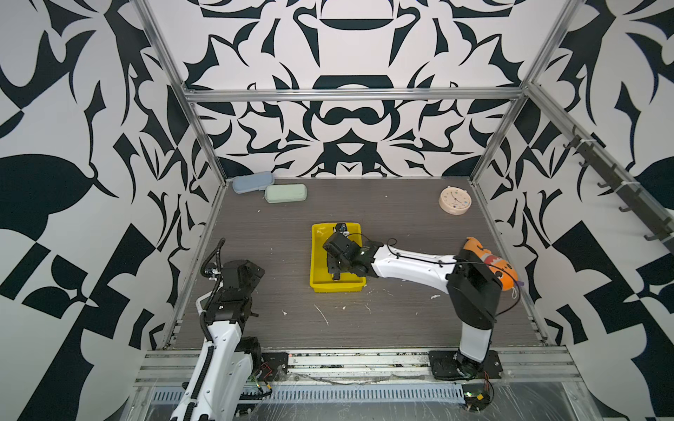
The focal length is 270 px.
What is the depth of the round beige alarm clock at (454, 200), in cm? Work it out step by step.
Edges: (438, 198), (471, 203)
Real size: about 13.6 cm
Apparent size = sqrt((471 - 438)^2 + (203 - 198)^2) = 33 px
Distance = focal length * real size / apparent size = 270 * 13.6 / 33 = 111.3 cm
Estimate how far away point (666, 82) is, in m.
0.550
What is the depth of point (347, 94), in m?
0.940
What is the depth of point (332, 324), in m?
0.837
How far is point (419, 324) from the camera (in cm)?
84.2
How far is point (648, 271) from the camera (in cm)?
59.3
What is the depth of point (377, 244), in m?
0.640
